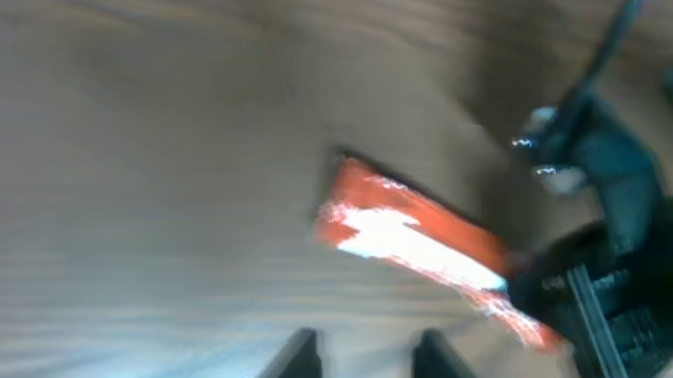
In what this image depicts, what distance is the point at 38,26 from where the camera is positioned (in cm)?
27.2

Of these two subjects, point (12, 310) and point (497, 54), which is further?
point (497, 54)

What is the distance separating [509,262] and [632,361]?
0.123m

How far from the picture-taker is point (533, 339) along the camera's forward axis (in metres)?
0.323

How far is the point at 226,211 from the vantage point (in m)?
0.286

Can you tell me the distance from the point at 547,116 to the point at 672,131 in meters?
0.225

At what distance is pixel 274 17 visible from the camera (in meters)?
0.306

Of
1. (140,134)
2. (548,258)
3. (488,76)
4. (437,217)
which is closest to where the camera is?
(548,258)

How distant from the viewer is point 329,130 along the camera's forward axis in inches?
12.09

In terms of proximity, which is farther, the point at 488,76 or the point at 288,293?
the point at 488,76

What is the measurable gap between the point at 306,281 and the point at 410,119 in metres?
0.122

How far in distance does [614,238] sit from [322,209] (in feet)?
0.520

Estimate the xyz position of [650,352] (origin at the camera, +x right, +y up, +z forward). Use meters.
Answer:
(0.131, -0.068, 0.198)

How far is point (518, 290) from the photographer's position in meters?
0.275

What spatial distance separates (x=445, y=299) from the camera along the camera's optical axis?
31.3 cm

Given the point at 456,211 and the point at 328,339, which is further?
the point at 456,211

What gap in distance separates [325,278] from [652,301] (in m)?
0.169

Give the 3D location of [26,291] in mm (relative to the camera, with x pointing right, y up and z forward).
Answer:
(-156, -52, 257)

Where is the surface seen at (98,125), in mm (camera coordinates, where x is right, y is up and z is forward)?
(-129, 34, 274)

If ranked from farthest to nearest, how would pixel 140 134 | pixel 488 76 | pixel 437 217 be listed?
pixel 488 76, pixel 437 217, pixel 140 134

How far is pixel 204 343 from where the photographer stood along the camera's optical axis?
0.903ft

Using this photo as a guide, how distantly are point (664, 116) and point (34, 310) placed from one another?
1.464 feet

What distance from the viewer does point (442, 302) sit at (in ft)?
1.023
